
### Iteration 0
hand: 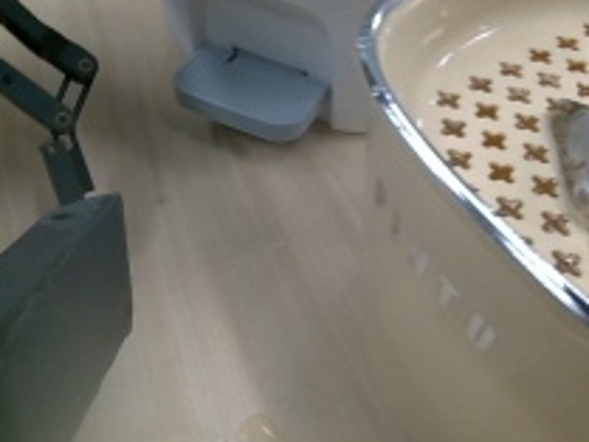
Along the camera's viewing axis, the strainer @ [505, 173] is 6.1 inches out.
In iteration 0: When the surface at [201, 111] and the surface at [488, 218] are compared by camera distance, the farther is the surface at [201, 111].
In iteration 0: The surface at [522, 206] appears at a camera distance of 5.9 inches.

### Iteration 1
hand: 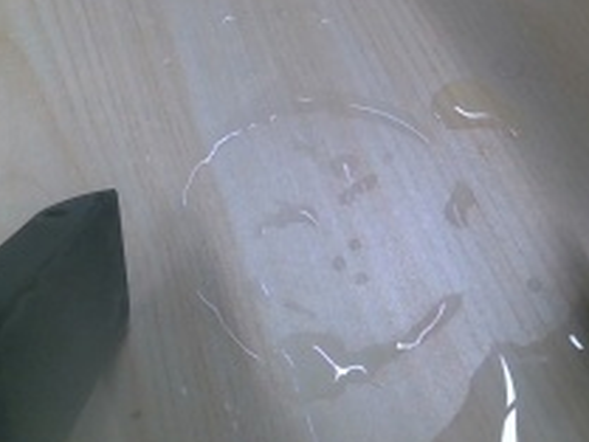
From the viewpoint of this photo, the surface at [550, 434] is 3.7 inches away.
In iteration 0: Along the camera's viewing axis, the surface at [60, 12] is 14.3 inches out.
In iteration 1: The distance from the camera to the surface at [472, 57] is 5.0 inches.
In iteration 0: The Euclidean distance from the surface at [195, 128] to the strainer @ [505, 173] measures 7.3 inches.
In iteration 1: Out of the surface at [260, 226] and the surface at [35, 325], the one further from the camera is the surface at [260, 226].
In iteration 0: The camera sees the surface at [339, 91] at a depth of 11.1 inches.
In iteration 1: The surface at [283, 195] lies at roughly 4.5 inches from the camera.
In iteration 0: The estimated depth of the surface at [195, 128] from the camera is 12.1 inches.
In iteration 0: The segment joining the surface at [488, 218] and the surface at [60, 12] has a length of 12.9 inches.
